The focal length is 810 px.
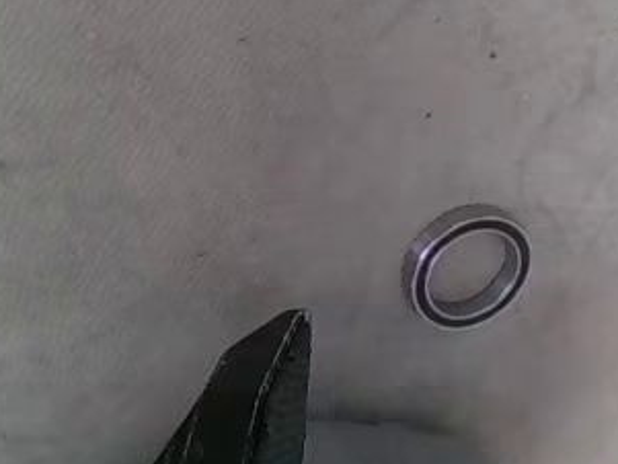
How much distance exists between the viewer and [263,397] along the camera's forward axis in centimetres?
8.5

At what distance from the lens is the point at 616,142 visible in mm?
113

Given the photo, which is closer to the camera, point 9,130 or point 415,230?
point 9,130

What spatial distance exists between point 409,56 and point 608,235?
0.152 ft

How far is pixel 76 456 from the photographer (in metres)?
0.11

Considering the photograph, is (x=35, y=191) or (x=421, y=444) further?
(x=421, y=444)

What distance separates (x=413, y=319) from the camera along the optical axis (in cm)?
11.7

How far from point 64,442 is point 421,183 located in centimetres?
5.7

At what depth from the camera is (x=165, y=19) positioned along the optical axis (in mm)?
88

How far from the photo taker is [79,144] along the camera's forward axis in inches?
3.58

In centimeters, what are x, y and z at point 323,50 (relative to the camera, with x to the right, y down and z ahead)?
(0.2, -2.1, 9.4)

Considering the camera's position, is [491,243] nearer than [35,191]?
No

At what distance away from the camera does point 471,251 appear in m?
0.11

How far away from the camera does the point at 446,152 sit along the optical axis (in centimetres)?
10.5

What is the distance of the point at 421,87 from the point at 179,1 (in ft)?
0.10

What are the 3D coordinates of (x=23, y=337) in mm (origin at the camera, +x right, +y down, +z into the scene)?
(-34, 12, 100)
